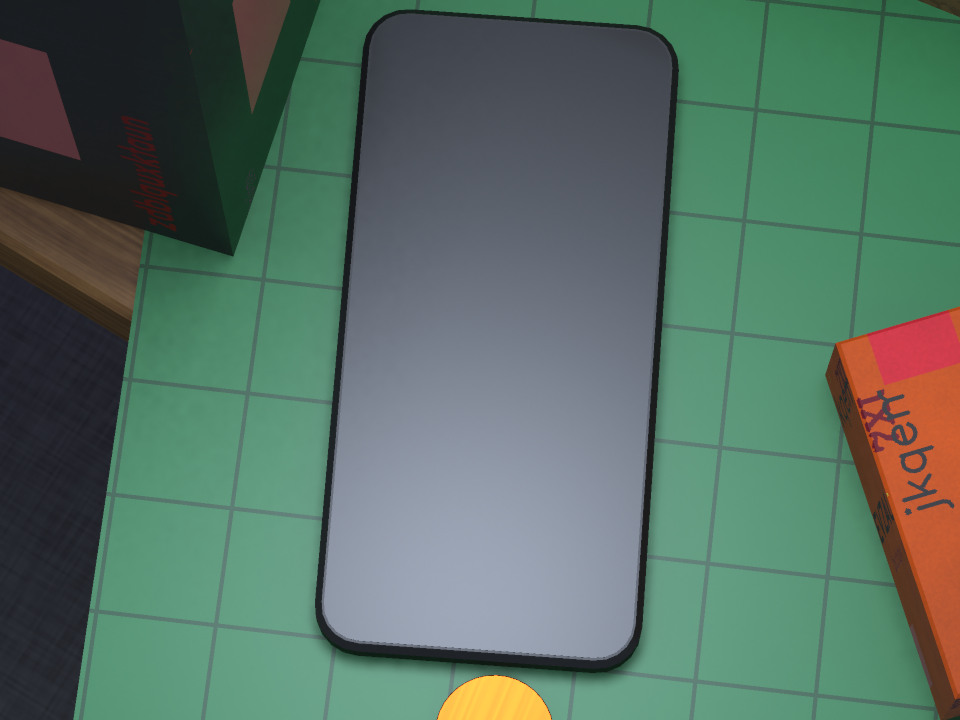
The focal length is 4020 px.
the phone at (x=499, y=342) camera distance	87 cm.
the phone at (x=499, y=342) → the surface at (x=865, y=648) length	10 cm.
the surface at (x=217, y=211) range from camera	85 cm.
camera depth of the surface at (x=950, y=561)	84 cm.
